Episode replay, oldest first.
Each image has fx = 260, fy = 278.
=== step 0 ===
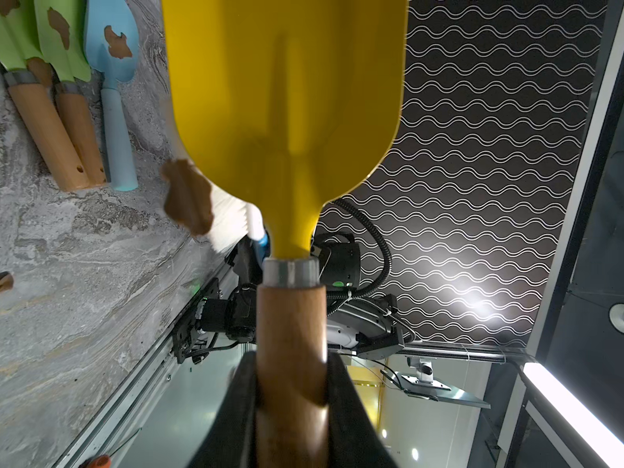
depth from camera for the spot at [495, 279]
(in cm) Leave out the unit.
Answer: 84.0
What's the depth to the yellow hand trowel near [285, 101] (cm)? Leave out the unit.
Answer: 8.6
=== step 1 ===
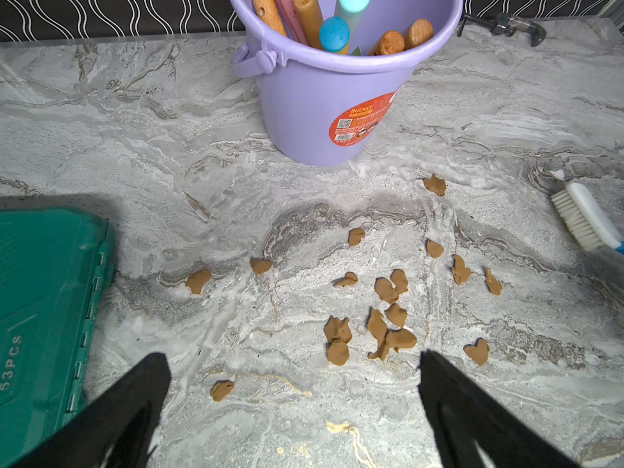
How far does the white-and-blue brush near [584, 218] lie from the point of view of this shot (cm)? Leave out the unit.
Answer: 38.5
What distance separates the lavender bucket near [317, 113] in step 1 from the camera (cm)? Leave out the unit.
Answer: 25.0
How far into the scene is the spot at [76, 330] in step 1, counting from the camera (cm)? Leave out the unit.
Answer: 23.6
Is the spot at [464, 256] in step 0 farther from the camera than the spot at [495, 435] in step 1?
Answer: Yes
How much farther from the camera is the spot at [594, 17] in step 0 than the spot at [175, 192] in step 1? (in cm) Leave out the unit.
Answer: 32.6
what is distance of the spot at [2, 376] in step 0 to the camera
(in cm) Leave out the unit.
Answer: 19.7
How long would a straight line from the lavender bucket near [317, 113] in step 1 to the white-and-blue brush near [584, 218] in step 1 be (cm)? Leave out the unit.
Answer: 40.6
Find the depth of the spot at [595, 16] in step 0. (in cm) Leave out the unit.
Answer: 65.3
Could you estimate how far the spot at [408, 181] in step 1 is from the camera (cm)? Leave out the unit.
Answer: 37.3
